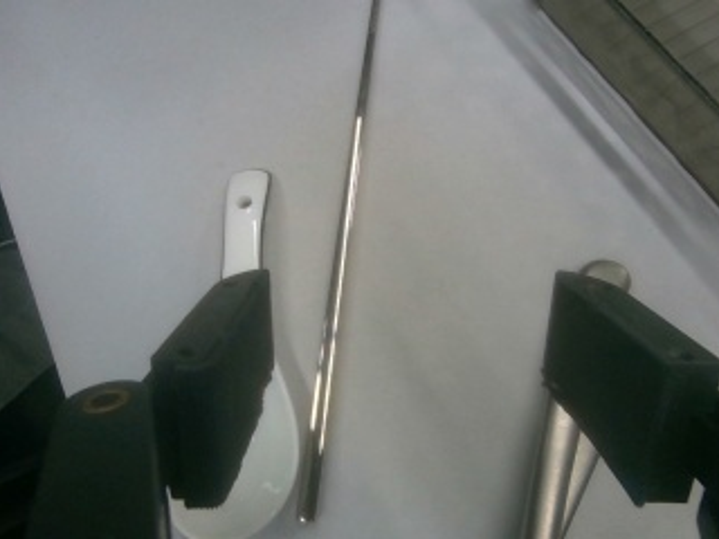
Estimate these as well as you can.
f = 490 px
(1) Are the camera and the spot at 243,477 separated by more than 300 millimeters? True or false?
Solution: False
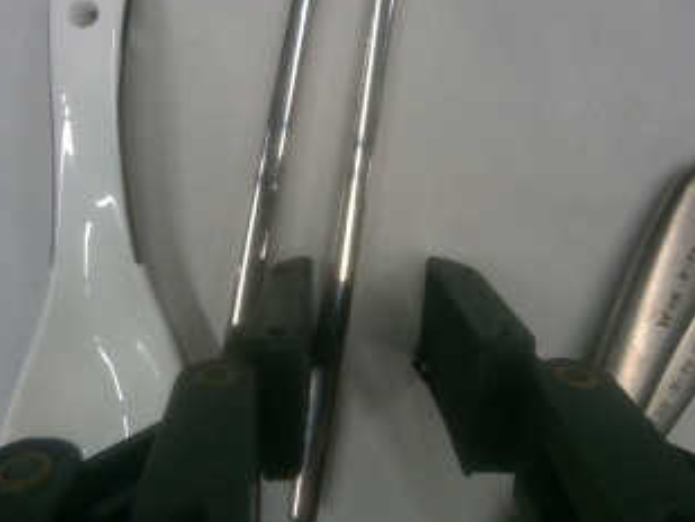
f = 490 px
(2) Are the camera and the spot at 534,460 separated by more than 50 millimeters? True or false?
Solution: True
